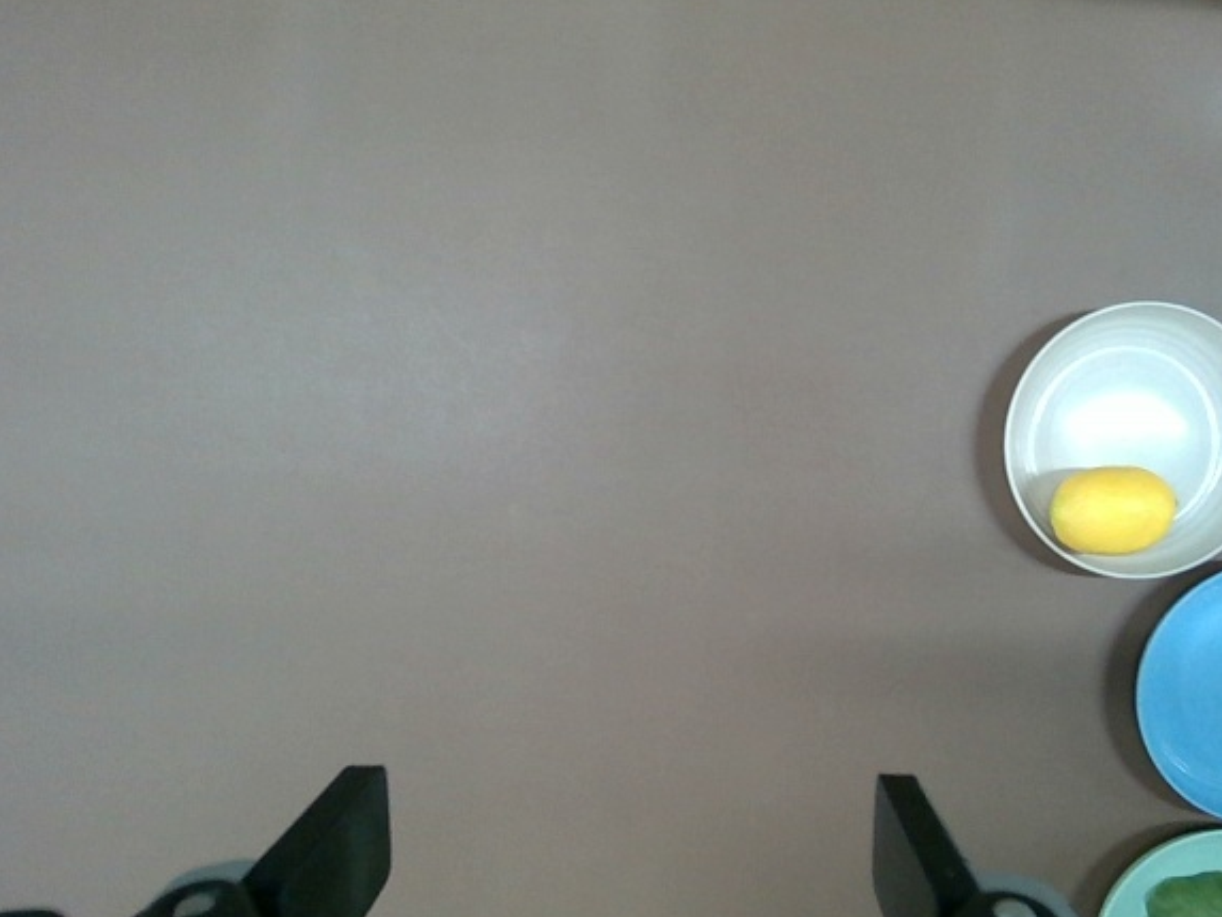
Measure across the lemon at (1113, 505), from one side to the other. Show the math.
Actual span ≈ 5.8 cm
Edges: (1113, 468), (1113, 553)
Apparent span = 553 - 468 = 85 px
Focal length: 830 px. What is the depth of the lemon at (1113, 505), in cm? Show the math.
Distance from the camera = focal length * actual span / apparent span = 830 * 5.8 / 85 = 56.6 cm
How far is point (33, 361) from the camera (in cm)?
60.1
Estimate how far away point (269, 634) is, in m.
0.616
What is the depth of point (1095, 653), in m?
0.621
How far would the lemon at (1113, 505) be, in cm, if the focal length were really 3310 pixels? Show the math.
Distance from the camera = focal length * actual span / apparent span = 3310 * 5.8 / 85 = 225.9 cm
